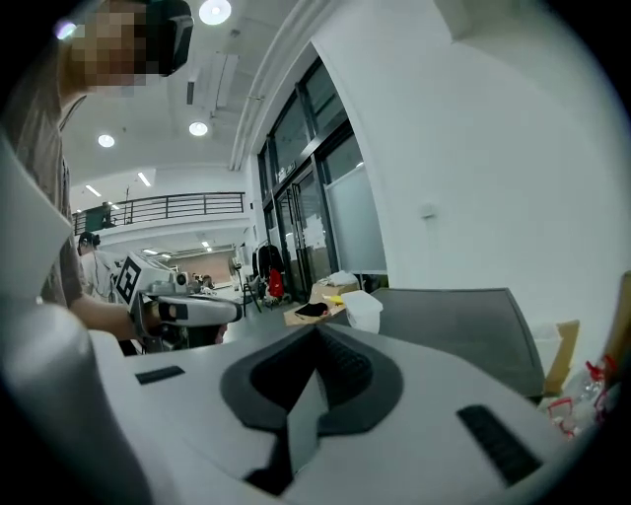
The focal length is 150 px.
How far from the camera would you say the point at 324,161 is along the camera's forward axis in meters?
2.046

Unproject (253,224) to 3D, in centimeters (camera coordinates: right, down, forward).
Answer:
(-182.7, -78.8, 417.5)

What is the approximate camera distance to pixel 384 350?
6.2cm

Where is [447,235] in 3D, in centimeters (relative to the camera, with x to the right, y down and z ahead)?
(79.5, -9.6, 72.6)

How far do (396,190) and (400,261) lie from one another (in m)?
0.514

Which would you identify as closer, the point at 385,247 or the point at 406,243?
the point at 406,243

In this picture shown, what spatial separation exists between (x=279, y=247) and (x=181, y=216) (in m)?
3.379

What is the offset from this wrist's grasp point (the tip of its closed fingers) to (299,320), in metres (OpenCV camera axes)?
(-0.151, 0.611, 1.242)

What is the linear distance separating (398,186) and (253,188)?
4.130 m

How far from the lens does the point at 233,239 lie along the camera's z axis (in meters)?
5.070

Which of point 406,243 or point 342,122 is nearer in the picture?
point 406,243

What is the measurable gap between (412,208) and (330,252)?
1.283 meters

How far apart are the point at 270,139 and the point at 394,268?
4263mm

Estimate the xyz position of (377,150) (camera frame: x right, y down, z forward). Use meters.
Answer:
(0.478, -0.784, 0.982)

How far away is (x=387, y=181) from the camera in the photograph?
977 mm

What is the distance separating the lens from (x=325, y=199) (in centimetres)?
201.6

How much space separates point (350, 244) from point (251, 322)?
219.7 cm

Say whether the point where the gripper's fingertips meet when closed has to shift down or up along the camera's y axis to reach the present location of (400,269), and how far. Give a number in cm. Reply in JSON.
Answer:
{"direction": "down", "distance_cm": 8.7}

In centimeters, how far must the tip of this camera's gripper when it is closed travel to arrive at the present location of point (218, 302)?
11.7

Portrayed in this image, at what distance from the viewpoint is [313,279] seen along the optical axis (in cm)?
259.6

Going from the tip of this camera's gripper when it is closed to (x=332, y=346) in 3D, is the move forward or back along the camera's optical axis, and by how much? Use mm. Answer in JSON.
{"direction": "back", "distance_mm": 23}

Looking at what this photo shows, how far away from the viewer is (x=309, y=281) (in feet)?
8.761

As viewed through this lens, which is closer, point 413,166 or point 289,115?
point 413,166

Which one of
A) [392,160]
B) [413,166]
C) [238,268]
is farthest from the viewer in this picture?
[238,268]

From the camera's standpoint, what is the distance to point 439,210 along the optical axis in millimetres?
741

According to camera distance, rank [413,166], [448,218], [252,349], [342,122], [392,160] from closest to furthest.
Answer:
[252,349] < [448,218] < [413,166] < [392,160] < [342,122]

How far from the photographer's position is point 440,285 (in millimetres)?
792
